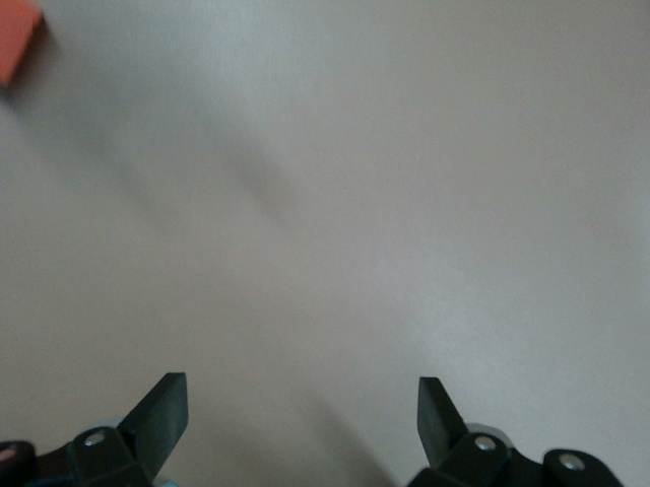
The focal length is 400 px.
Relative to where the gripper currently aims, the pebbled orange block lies 216 mm left and 217 mm up.
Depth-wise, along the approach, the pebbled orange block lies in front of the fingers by 148 mm.
